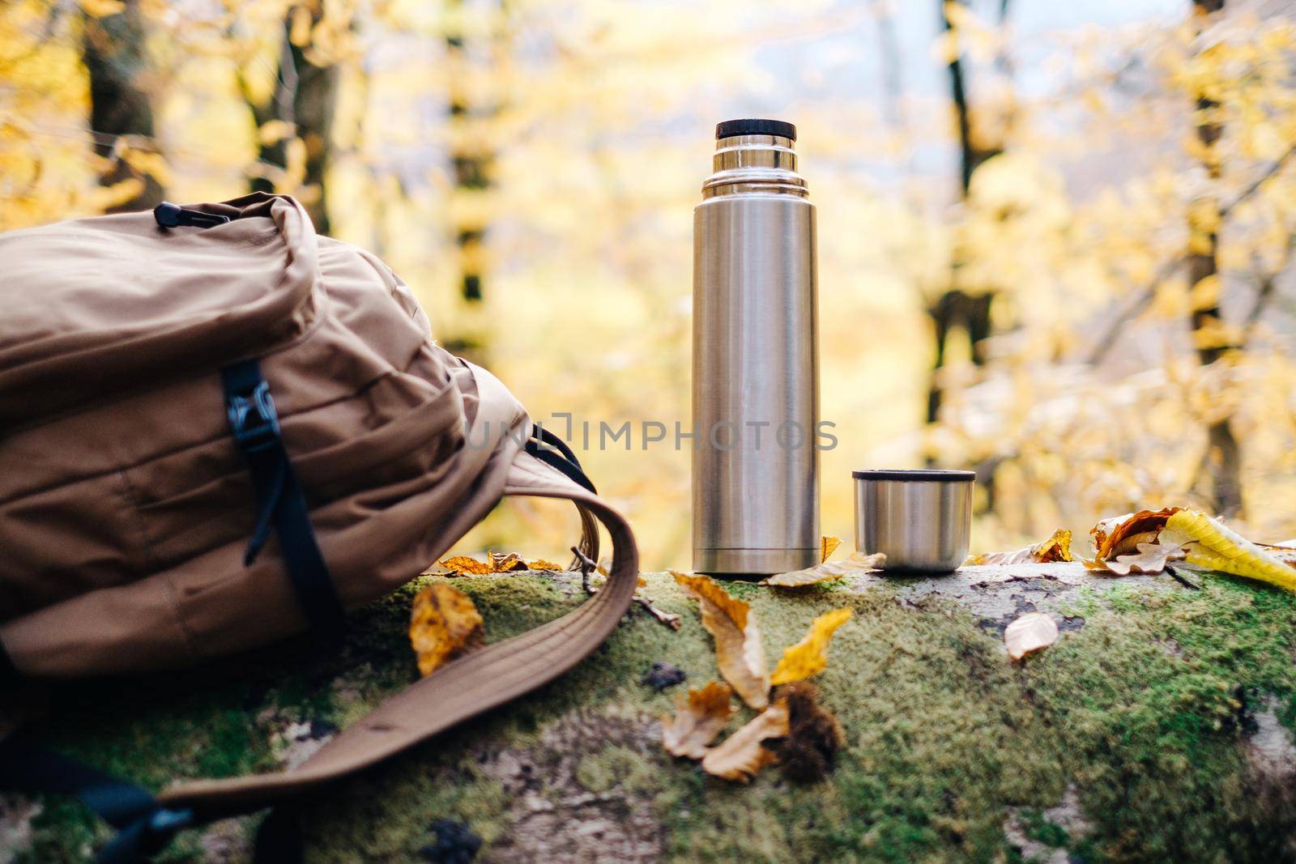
**Question:** Check which of the black webbing strap at (280,495) and the dry brown leaf at (732,637) is farther from the camera.
**Answer:** dry brown leaf

**Question:** Say how far the dry brown leaf at (732,637) is from the thermos neck ring at (755,168). [centimeters] Digits only.
**Answer:** 29.0

**Question:** Say which is nearer to the lens: the thermos neck ring at (755,168) or the backpack strap at (453,678).
**Answer:** backpack strap

**Question:** Depth reading at the spot at (709,315) in centimeters? Digits only.
**Answer:** 69.4

**Question:** What's the depth of the spot at (23,372) in this frame in centimeters? Digits only.
**Answer:** 48.5

**Question:** What is the distance between the camera and the spot at (373,538) in centimeters? Digits only.
**Answer:** 52.4

**Question:** What's the z-distance of the spot at (916,540) from the camera in centimeters? Digits only.
**Answer:** 66.7

